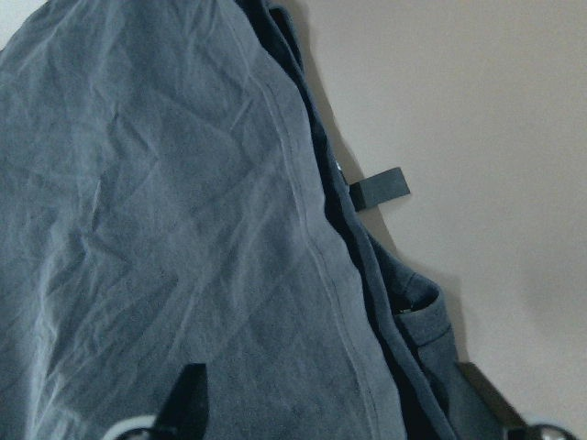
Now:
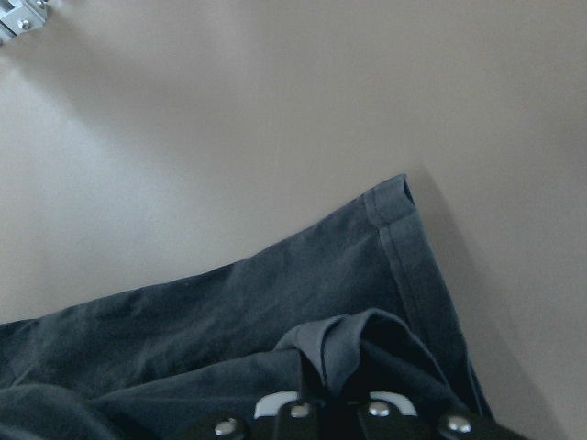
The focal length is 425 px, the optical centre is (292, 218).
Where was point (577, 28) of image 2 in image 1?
out of view
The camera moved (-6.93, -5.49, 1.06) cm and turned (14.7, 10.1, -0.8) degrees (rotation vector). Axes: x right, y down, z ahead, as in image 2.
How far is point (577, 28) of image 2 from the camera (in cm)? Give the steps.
Same point in image 1: out of view, so can't triangulate
Depth by eye ~ 25.4 cm
